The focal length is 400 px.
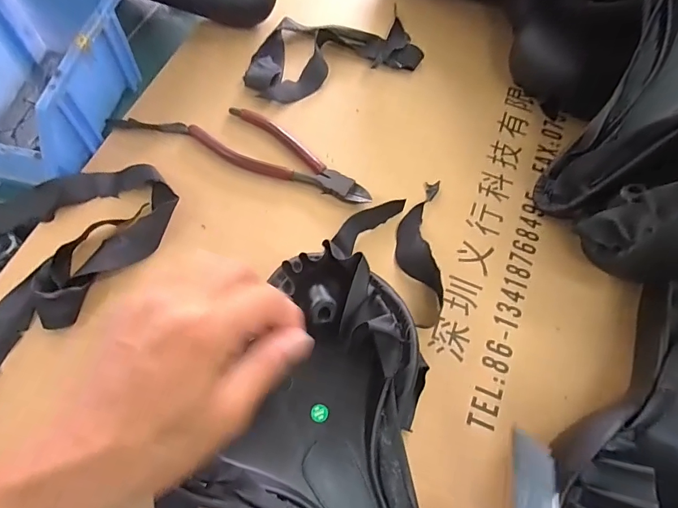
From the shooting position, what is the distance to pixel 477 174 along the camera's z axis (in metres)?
0.380

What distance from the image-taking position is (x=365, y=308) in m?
0.258

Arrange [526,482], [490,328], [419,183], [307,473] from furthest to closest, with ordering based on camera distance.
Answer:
1. [419,183]
2. [490,328]
3. [307,473]
4. [526,482]

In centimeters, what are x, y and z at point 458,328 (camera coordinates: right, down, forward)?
(9.0, 5.7, 31.5)

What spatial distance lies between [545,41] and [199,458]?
0.437 m

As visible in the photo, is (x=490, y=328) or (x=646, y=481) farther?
(x=490, y=328)

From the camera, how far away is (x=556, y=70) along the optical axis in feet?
1.297

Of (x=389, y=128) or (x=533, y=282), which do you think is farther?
(x=389, y=128)

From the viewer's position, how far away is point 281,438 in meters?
0.229

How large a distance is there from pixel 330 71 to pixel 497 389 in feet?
1.068

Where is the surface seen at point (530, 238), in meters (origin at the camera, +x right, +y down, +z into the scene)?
(0.159, -0.012, 0.357)

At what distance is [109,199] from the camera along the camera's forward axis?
12.72 inches

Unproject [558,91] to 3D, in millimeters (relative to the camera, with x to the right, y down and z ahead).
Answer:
(202, -150, 402)

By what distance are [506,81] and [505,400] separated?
0.317 m

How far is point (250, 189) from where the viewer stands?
33.9cm

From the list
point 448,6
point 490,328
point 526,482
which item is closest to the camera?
point 526,482

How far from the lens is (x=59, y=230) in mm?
305

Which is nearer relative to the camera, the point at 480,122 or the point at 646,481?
the point at 646,481

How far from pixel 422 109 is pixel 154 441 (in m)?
0.370

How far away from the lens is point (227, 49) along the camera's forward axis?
16.23 inches

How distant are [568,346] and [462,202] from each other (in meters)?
0.140

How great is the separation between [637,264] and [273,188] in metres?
0.272

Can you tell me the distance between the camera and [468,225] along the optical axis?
35.5cm
